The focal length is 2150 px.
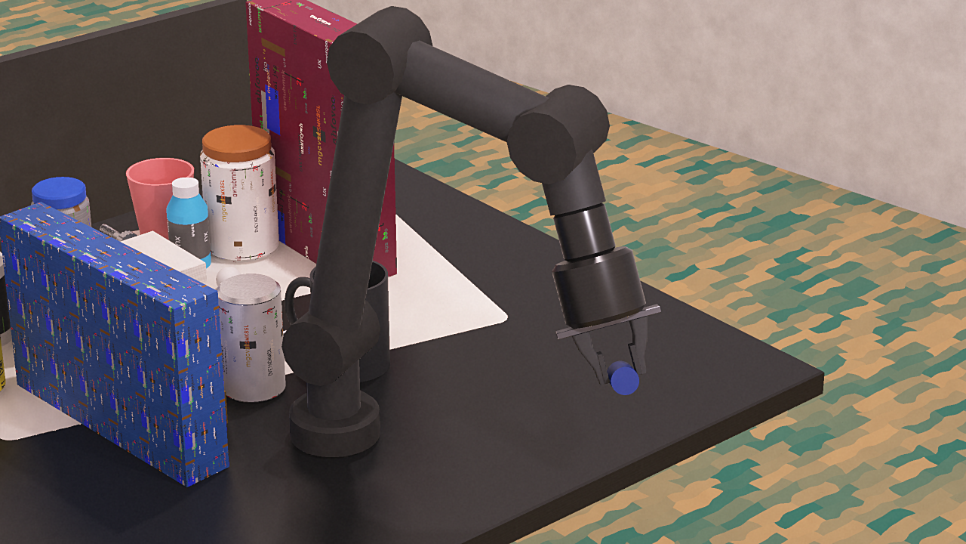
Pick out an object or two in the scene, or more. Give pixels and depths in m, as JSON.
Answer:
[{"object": "cylinder", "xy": [622, 378], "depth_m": 1.954}, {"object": "jar", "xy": [240, 193], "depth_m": 2.479}]

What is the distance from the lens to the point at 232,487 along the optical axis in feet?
6.846

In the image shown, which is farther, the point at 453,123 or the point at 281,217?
the point at 453,123

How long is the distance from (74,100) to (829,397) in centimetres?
160.0

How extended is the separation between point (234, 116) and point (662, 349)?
94.3cm

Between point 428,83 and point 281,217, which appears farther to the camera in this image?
point 281,217

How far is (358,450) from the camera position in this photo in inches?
84.06

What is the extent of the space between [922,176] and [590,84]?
2.946 ft

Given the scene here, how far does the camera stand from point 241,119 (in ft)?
10.009

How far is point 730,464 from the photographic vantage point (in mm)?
3658

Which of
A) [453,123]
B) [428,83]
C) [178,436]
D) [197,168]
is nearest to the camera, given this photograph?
[428,83]

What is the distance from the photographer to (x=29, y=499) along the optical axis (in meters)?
2.070

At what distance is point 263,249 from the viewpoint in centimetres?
252.2

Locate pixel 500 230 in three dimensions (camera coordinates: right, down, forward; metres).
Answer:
(0.021, -0.050, 2.601)

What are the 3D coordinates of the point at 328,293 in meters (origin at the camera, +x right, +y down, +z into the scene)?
(-0.148, 0.021, 2.065)

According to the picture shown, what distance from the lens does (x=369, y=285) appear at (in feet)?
7.546

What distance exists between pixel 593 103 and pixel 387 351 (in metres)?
0.447

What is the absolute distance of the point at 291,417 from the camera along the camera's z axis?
7.031 ft
